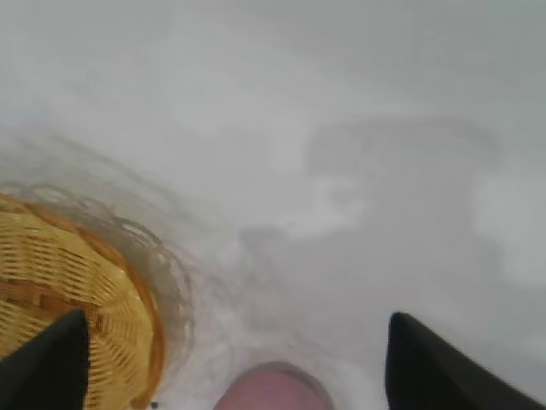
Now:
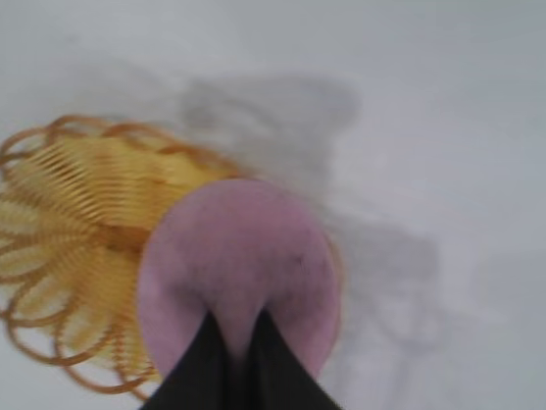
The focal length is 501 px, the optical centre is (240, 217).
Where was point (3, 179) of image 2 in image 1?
out of view
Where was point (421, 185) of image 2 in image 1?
[267, 228]
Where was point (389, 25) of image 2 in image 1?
[223, 85]
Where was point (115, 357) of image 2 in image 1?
out of view
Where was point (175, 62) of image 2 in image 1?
[55, 138]
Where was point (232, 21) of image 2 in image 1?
[96, 99]
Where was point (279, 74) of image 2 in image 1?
[136, 138]
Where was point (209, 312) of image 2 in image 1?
moved
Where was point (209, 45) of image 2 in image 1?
[79, 121]
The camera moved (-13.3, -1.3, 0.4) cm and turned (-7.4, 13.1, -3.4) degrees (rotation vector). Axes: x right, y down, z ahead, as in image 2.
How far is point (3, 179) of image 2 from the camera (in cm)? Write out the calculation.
Same point in image 1: out of view, so can't triangulate
Estimated depth: about 22.7 cm
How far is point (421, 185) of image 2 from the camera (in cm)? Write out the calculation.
Same point in image 1: (267, 228)
Lens distortion: small
Corrected for the turn = (267, 228) rotated by (7.4, -13.1, 3.4) degrees = (153, 161)
Shift in x = 153 - 421 = -268 px
Pixels from centre = 153 - 240 = -87 px
Depth = (focal length * move right - pixels from centre * move ahead) / shift = (501 * (-13.3) - (-87) * 0.4) / (-268) = (-6663.3 - (-34.8)) / (-268) = -6628.5 / (-268) = 24.7 cm
